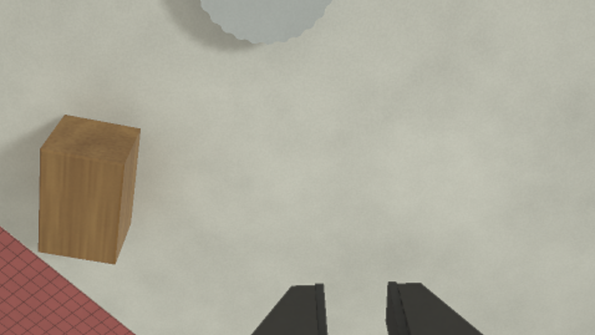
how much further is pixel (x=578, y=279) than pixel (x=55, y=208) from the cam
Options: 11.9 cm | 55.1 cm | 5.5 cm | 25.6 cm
5.5 cm
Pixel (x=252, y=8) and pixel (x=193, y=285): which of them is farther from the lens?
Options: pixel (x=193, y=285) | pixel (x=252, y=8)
pixel (x=193, y=285)
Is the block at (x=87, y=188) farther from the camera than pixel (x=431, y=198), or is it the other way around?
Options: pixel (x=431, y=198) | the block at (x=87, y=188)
pixel (x=431, y=198)
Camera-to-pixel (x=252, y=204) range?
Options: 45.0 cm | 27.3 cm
27.3 cm
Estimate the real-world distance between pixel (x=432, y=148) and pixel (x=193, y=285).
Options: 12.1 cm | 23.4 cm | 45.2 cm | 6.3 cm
12.1 cm
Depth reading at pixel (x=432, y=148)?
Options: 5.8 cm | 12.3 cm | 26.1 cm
26.1 cm
